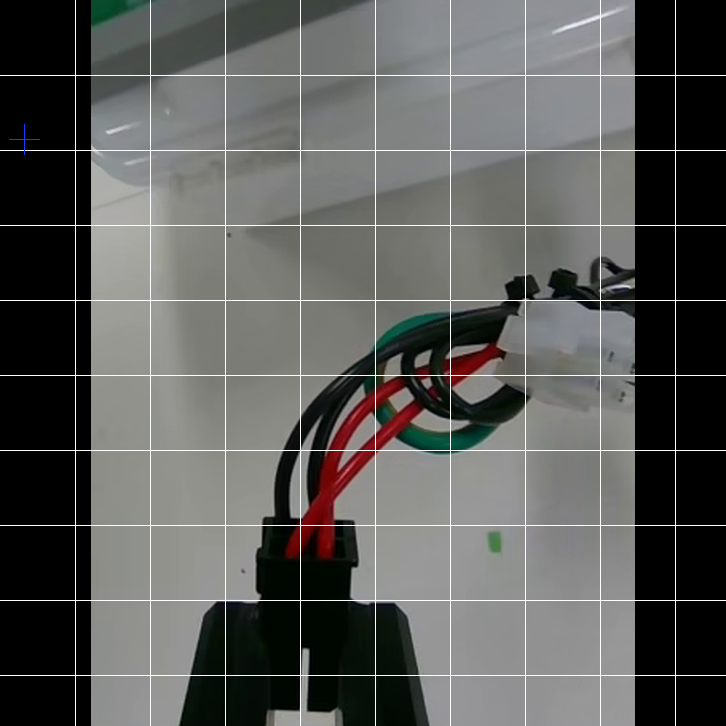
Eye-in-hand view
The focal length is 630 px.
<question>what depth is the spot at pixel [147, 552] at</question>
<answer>11.8 inches</answer>
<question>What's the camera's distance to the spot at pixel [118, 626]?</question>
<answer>11.6 inches</answer>
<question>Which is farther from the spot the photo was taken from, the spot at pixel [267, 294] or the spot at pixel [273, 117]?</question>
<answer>the spot at pixel [267, 294]</answer>
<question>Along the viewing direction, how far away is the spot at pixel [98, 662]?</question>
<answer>11.6 inches</answer>
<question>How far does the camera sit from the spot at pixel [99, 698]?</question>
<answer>11.5 inches</answer>
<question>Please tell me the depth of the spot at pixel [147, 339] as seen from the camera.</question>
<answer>12.3 inches</answer>
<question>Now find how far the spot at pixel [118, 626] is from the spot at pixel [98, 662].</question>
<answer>0.8 inches</answer>
